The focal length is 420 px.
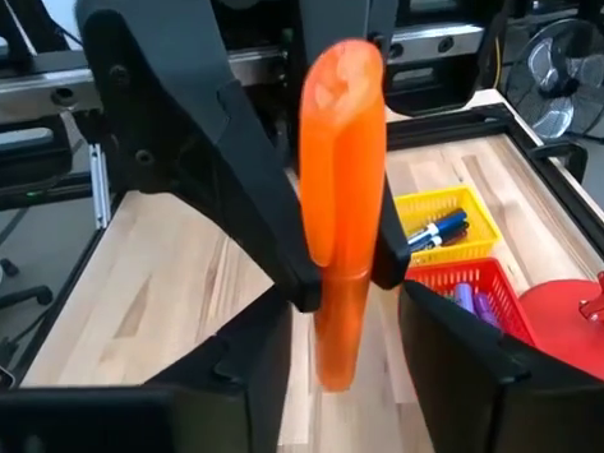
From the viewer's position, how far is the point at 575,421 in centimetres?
4.4

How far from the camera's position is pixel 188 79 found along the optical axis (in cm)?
9.2

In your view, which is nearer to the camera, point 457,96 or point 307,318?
point 457,96

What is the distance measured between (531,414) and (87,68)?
12.9cm

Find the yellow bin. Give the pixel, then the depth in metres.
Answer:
(437, 232), 0.541 metres

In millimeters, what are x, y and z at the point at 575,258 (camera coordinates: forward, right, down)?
(498, 338, 39)

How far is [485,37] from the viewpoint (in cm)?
14.3

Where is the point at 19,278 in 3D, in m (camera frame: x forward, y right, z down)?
(1.973, -1.340, 0.248)

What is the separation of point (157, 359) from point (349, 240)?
0.49m

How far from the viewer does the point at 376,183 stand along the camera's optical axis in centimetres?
6.8

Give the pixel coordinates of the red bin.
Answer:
[471,303]

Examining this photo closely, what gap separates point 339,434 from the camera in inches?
15.61

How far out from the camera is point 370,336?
47.1 cm

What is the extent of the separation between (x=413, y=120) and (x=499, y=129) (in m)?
0.16

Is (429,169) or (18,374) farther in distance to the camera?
(429,169)

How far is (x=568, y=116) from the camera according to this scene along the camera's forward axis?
1.90 metres

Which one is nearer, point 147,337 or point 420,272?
point 420,272

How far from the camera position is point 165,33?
0.09m

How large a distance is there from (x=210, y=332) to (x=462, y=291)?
1.004 feet
